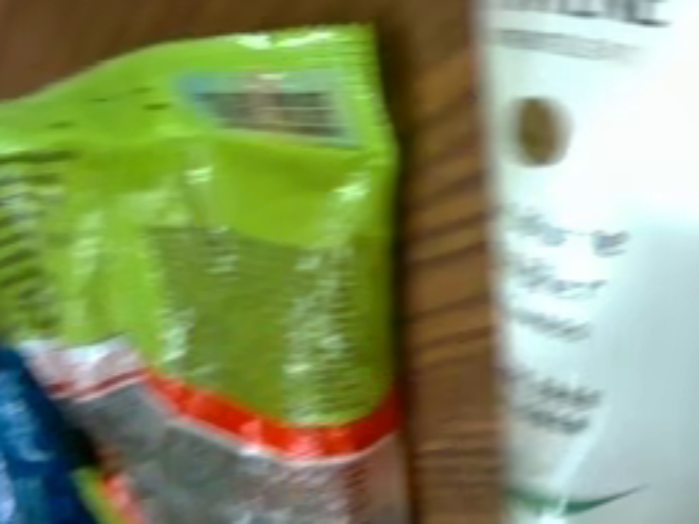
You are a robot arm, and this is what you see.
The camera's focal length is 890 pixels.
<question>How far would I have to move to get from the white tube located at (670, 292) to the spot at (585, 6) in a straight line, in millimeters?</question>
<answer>36</answer>
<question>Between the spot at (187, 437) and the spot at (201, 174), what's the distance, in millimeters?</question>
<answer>63</answer>
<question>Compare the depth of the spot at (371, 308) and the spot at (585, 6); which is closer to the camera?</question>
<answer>spot at (585, 6)</answer>
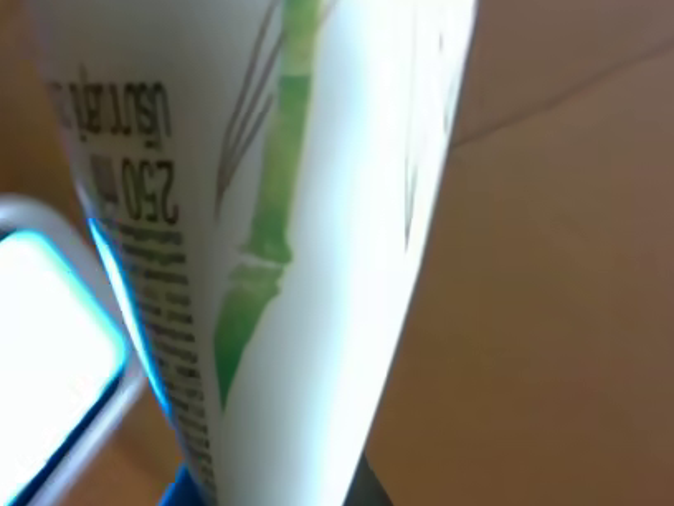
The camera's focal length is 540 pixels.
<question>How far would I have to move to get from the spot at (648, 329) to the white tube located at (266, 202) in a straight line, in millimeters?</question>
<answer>278</answer>
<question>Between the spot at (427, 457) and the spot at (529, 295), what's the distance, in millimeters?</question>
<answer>115</answer>
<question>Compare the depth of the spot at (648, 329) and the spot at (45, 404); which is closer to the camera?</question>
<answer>spot at (45, 404)</answer>
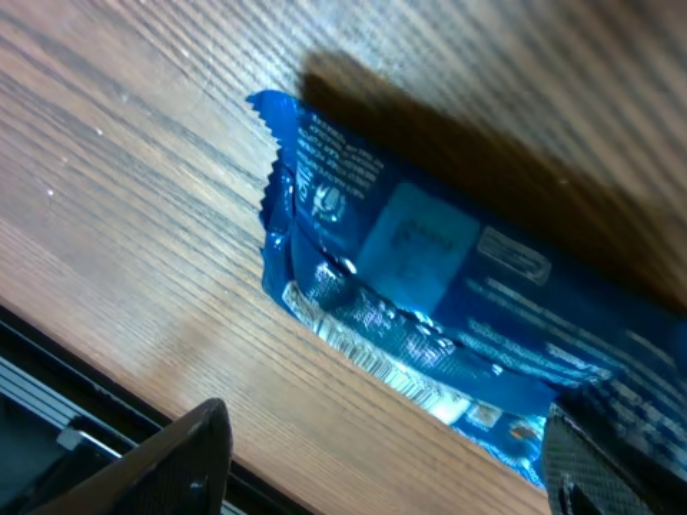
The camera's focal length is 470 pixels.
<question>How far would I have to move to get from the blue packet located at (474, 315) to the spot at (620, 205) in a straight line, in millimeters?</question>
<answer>38</answer>
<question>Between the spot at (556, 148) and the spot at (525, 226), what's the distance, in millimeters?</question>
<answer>20</answer>
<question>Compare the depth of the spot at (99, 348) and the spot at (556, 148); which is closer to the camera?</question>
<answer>spot at (556, 148)</answer>
